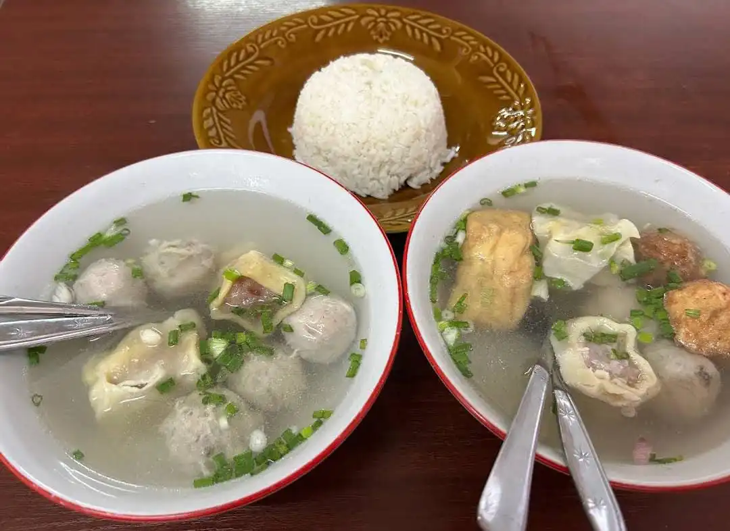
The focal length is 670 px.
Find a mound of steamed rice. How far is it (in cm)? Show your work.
Pixel: (371, 125)
Edges: (298, 101), (454, 151)
Size in the image = sqrt((454 - 298)**2 + (151 - 101)**2) = 164 px
Actual size ~ 9.2 cm
Depth = focal length * actual size / size in the image = 670 * 9.2 / 164 = 37.6 cm
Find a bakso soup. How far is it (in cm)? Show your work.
Pixel: (206, 342)
Edges: (54, 436), (346, 248)
Size in the image = sqrt((346 - 54)**2 + (436 - 248)**2) = 347 px
Actual size ~ 14.4 cm
Depth = focal length * actual size / size in the image = 670 * 14.4 / 347 = 27.8 cm
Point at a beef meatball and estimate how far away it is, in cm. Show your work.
Pixel: (322, 329)
Edges: (292, 348), (352, 308)
Size in the image = sqrt((352 - 292)**2 + (348 - 308)**2) = 72 px
Actual size ~ 3.0 cm
Depth = focal length * actual size / size in the image = 670 * 3.0 / 72 = 27.9 cm
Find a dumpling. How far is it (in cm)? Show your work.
Pixel: (146, 366)
Edges: (89, 401), (204, 330)
Size in the image = sqrt((204 - 89)**2 + (401 - 330)**2) = 135 px
Actual size ~ 5.5 cm
Depth = focal length * actual size / size in the image = 670 * 5.5 / 135 = 27.3 cm
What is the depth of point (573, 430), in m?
0.238
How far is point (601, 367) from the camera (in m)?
0.270
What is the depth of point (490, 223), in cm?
29.9
